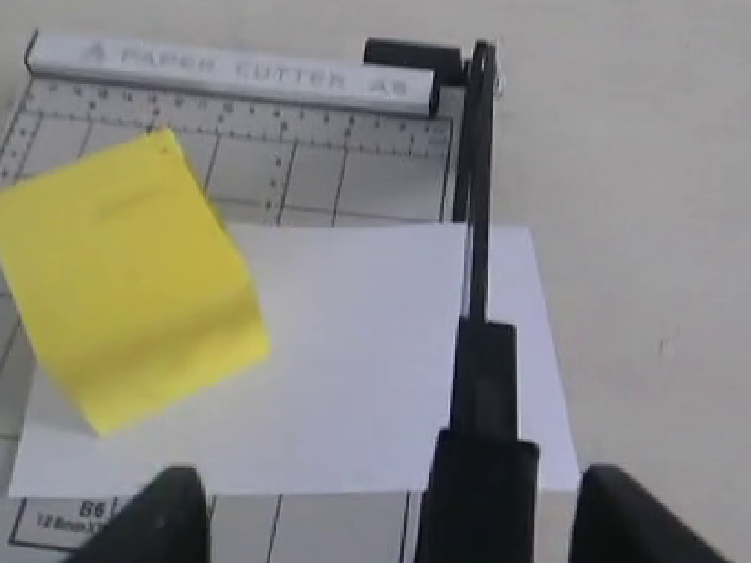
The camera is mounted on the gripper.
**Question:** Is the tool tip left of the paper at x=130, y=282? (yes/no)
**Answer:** No.

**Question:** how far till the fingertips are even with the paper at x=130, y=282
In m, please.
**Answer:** 0.135

